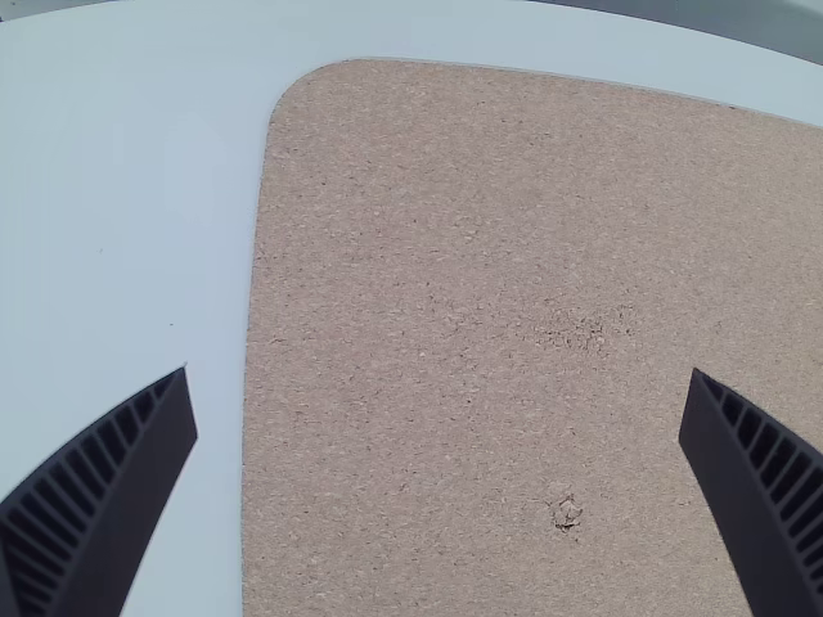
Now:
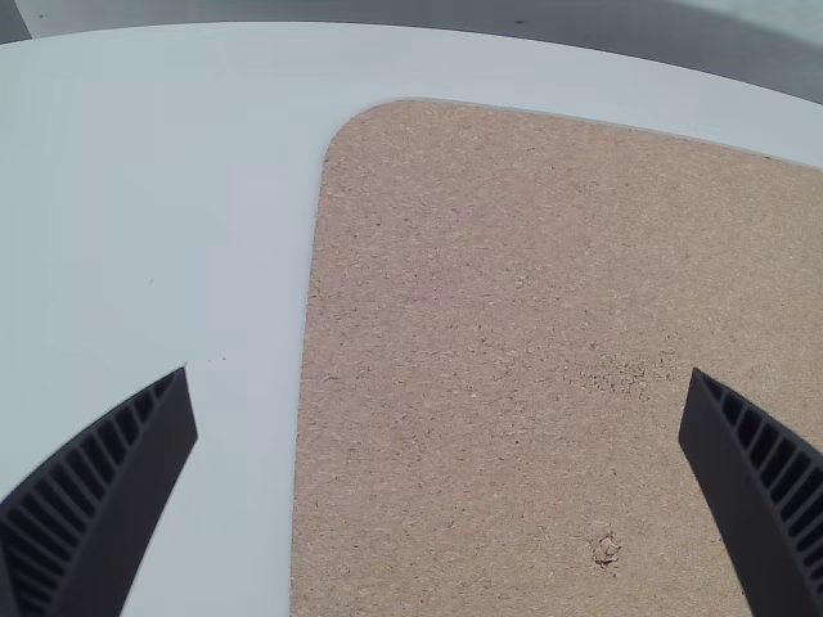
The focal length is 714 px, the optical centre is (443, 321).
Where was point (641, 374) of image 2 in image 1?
[598, 329]
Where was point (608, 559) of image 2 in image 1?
[570, 523]
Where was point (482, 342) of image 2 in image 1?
[431, 299]
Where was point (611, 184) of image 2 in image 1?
[564, 136]
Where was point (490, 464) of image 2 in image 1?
[441, 425]
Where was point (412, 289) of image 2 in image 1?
[357, 248]
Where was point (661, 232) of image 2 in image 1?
[618, 183]
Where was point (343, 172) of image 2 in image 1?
[289, 134]
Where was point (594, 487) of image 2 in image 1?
[552, 448]
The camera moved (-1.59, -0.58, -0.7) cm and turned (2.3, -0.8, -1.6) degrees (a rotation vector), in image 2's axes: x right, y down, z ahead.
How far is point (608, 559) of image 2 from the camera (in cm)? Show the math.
In image 1: (570, 523)
Lens distortion: too large to triangulate
Depth: about 26.0 cm
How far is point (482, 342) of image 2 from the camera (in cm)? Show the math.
In image 1: (431, 299)
Lens distortion: small
Without the rotation = (431, 299) rotated by (-2.3, 0.8, 1.6) degrees = (441, 327)
Disparity in x = 441 - 482 = -41 px
Pixels from centre = 441 - 443 = -2 px
Depth = (focal length * move right - pixels from centre * move ahead) / disparity = (714 * (-1.59) - (-2) * (-0.7)) / (-41) = (-1135.26 - 1.4) / (-41) = -1136.66 / (-41) = 27.7 cm
